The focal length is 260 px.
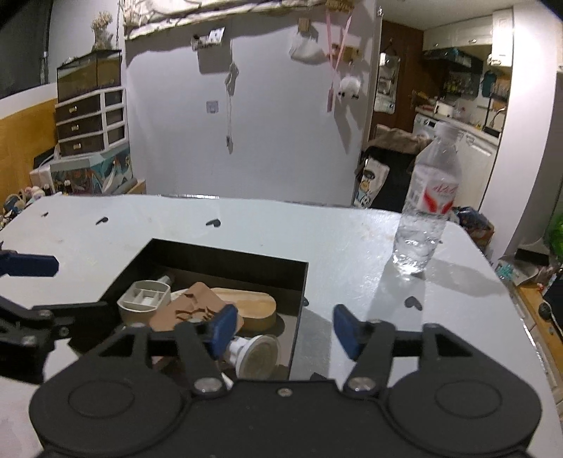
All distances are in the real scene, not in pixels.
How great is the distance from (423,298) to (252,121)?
37.47 inches

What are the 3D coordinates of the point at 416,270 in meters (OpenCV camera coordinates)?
(0.191, 0.038, 0.357)

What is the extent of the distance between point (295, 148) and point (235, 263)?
0.88 m

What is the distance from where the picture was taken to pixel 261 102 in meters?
0.95

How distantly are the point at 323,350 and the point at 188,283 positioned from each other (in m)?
0.18

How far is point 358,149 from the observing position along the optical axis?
40.67 inches

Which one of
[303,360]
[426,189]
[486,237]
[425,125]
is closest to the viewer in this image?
[303,360]

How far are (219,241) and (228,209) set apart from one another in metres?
0.10

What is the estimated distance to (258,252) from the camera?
38.5cm

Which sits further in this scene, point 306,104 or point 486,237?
point 486,237

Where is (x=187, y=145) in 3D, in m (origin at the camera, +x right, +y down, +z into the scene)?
(-0.452, -0.445, 1.067)

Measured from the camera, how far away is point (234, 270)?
0.953 ft

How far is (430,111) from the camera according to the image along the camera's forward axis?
6.842 feet

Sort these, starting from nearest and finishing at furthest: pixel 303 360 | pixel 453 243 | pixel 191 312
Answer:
pixel 191 312 → pixel 303 360 → pixel 453 243

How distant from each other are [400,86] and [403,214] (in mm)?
2914

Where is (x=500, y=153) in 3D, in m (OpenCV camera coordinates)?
(1.362, -0.584, 1.189)

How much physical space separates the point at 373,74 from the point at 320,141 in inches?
14.64

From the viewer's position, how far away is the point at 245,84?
35.53 inches

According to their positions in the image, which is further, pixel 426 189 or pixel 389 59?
pixel 389 59

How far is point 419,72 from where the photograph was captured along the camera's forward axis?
2247 millimetres

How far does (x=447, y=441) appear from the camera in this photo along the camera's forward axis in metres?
0.03

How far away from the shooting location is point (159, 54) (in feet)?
2.65
